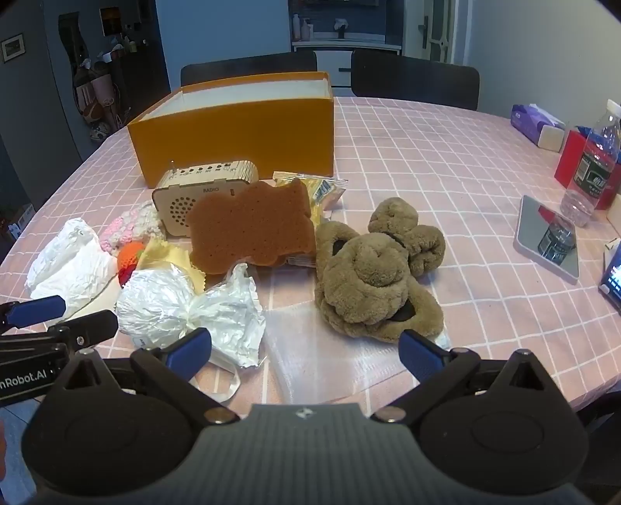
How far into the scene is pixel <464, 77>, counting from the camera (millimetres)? 635mm.
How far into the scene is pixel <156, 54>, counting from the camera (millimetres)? 2445mm.
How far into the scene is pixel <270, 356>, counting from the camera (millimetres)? 216mm.
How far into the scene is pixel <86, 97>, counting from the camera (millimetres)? 1873mm.
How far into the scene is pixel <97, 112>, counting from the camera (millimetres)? 1982mm.
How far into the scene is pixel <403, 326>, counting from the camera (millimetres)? 208mm.
